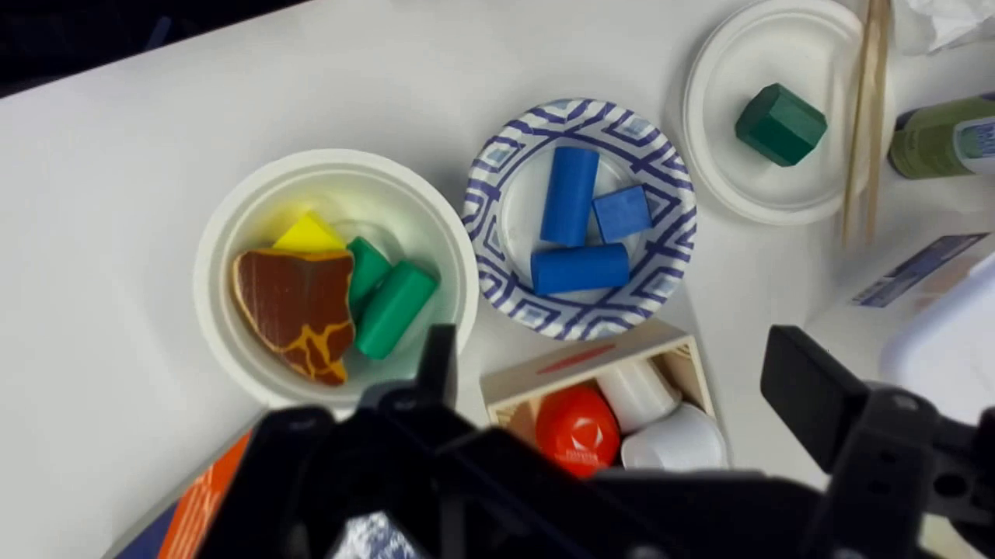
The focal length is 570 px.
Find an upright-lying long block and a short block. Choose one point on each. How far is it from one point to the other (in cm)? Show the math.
Upright-lying long block: pixel (570, 195), depth ~ 37.3 cm
Short block: pixel (622, 213), depth ~ 38.9 cm
Difference in the image plane ~ 3.9 cm
Depth difference = 38.9 - 37.3 = 1.6 cm
Total distance = sqrt(difference in the image plane**2 + depth difference**2) = sqrt(3.9**2 + 1.6**2) = 4.2 cm
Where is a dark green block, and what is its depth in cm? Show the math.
Location: (781, 125)
Edges: (748, 103), (813, 149)
Span in the image = sqrt((813 - 748)**2 + (149 - 103)**2) = 80 px
Actual span ~ 5.3 cm
Depth = focal length * actual span / span in the image = 570 * 5.3 / 80 = 37.8 cm
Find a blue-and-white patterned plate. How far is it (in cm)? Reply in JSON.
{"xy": [675, 241], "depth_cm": 38.2}
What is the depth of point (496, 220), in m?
0.383
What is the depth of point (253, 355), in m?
0.327
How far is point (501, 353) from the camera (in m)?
0.407
